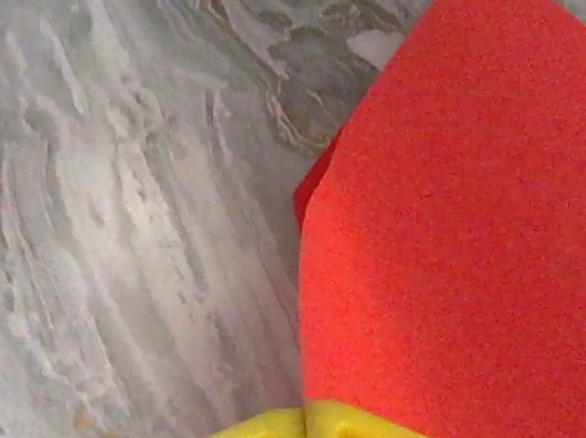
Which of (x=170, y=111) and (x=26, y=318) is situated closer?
(x=26, y=318)

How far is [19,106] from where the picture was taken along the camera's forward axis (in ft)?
0.596

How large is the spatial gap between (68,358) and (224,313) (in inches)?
1.43

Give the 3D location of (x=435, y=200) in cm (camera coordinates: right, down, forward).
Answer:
(3.5, -0.5, 17.5)

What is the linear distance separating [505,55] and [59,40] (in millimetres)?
125

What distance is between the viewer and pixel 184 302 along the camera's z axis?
170 millimetres

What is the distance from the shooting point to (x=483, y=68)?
19.6cm

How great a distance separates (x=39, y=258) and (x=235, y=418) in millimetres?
59

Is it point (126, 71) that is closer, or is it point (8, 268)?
point (8, 268)

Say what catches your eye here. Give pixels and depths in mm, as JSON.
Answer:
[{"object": "paper", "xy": [495, 264], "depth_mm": 172}]

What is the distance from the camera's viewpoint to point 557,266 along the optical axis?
177 mm

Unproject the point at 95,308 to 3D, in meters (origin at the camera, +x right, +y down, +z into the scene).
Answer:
(-0.046, 0.020, 0.166)

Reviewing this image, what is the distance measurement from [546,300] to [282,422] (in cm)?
10.7

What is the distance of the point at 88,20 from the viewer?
195 millimetres

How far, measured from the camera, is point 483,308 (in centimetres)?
16.7

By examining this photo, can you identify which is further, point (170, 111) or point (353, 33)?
point (353, 33)

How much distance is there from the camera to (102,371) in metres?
0.161

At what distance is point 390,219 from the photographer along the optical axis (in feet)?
0.557
